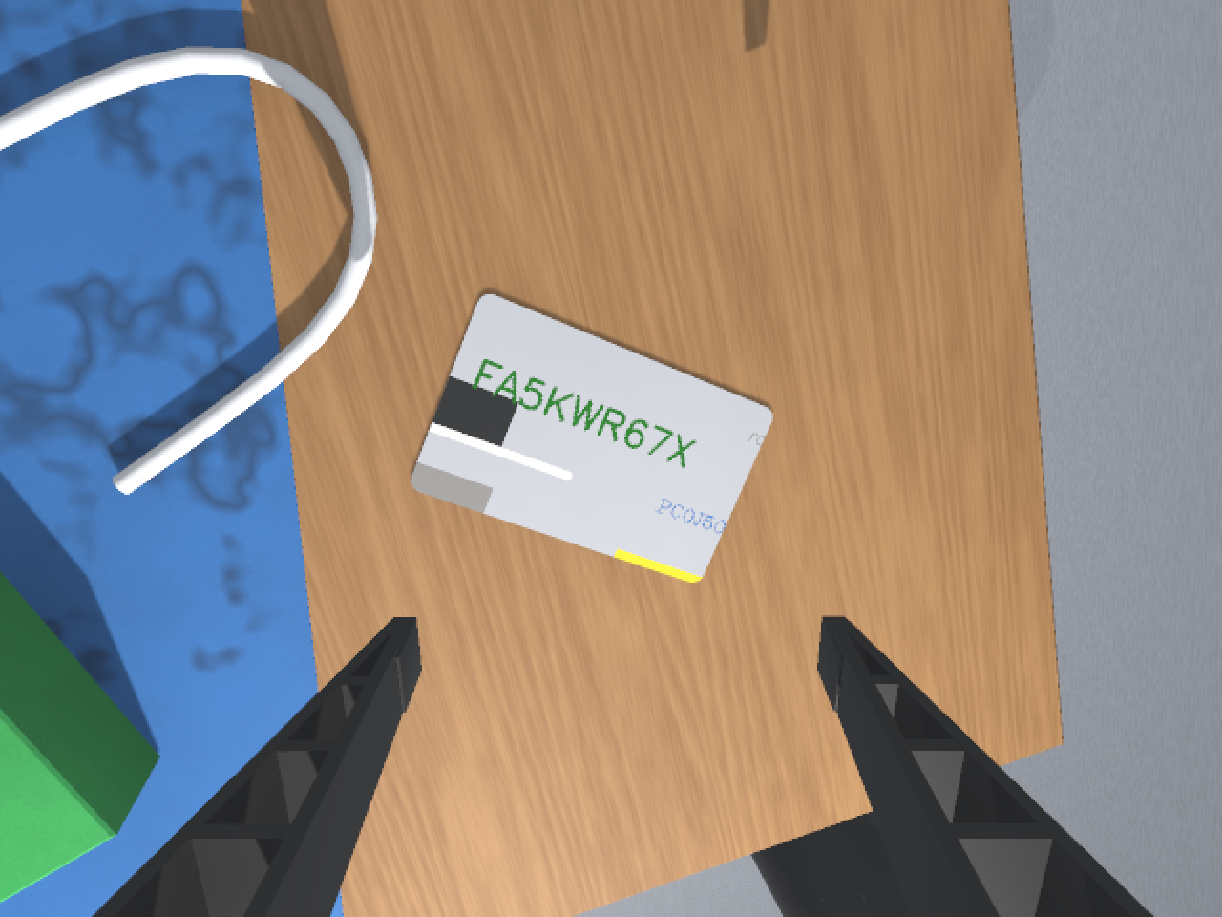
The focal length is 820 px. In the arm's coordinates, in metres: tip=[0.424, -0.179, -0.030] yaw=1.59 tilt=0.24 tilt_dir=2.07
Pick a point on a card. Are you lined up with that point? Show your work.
Card: pixel (589, 442)
Going straight down, the gripper lands at: (572, 543)
Gap right in the picture ≈ 0.005 m
Gap up in the picture ≈ 0.028 m
Picture right, in the arm's axes = (cos(yaw), sin(yaw)) = (cos(1.59), sin(1.59)) = (-0.019, 1.000)
Picture up, in the arm's axes = (-sin(yaw), cos(yaw)) = (-1.000, -0.019)
Move = gap right × picture right + gap up × picture up = 0.005 × (-0.019, 1.000) + 0.028 × (-1.000, -0.019) = (-0.028, 0.004) m
Goal = tip + move = (0.424, -0.179) + (-0.028, 0.004) = (0.396, -0.175) m
Distance to move = √((-0.028)² + 0.004²) = 0.028 m
Lined up (within 0.02 m)? 0.028 ≥ 0.02, so no
